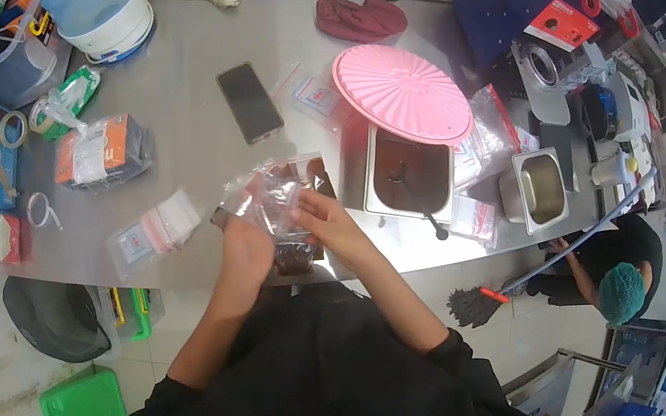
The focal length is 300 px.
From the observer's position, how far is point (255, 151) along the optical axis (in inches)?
38.32

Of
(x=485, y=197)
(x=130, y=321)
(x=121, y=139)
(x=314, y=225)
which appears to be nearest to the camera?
(x=314, y=225)

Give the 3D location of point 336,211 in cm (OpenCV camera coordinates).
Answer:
(0.5, 0.5, 36.8)

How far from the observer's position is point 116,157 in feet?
1.368

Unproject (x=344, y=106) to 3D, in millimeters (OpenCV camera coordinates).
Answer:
(25, -197, 559)

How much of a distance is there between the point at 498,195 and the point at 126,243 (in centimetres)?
81.1

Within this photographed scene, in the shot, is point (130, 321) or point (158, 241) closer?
point (158, 241)

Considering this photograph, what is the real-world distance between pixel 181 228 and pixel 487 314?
5.209 ft

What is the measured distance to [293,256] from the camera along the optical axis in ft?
1.666

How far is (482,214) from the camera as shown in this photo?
0.577 meters

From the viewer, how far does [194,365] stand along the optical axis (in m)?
0.305

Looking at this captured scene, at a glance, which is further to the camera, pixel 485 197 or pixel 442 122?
pixel 485 197

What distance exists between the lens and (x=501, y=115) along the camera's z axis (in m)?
0.620

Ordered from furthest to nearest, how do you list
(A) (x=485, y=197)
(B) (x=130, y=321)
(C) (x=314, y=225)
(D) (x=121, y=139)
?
(B) (x=130, y=321), (A) (x=485, y=197), (D) (x=121, y=139), (C) (x=314, y=225)

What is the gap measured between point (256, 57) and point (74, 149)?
24.89 inches

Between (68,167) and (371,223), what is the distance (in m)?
0.673

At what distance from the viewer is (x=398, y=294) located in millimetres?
345

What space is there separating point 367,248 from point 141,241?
41.6 centimetres

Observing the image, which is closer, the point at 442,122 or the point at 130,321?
the point at 442,122

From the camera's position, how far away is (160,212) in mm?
471

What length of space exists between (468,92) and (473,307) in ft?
3.682

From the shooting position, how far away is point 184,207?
1.576ft

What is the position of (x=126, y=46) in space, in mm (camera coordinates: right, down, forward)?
(-459, -375, 484)
